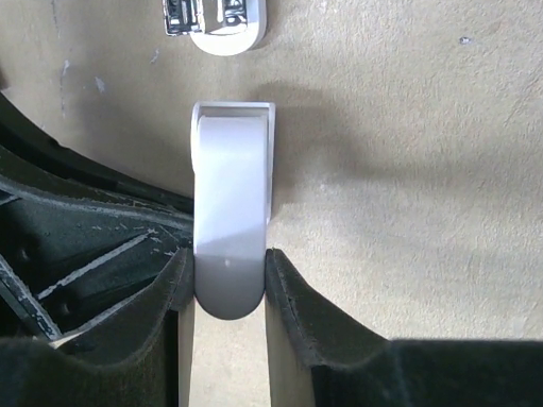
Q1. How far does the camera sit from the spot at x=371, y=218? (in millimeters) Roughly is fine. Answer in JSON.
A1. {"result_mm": 180}

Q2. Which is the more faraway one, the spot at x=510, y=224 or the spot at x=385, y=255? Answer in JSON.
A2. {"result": "spot at x=385, y=255"}

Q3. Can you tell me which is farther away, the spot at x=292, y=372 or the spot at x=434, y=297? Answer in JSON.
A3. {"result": "spot at x=434, y=297"}

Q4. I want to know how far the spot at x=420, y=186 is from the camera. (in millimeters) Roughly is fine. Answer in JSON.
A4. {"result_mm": 166}

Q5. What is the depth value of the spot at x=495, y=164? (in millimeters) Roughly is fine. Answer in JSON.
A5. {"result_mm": 153}

